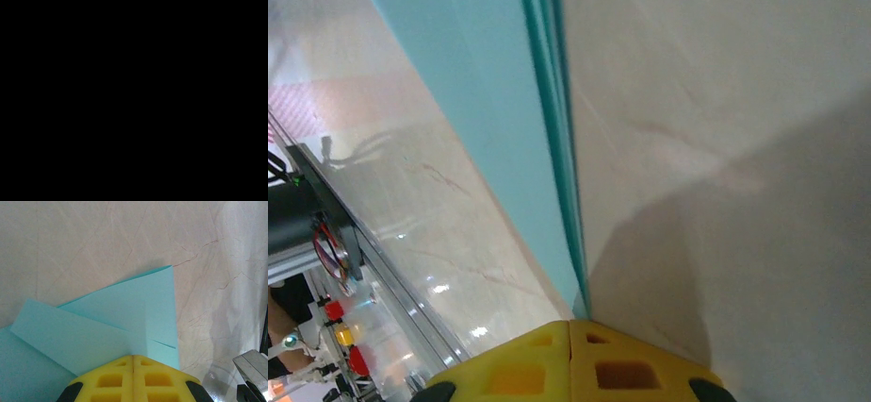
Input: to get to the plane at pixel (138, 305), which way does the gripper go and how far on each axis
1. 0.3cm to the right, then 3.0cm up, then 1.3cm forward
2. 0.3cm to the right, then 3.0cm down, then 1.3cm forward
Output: 1
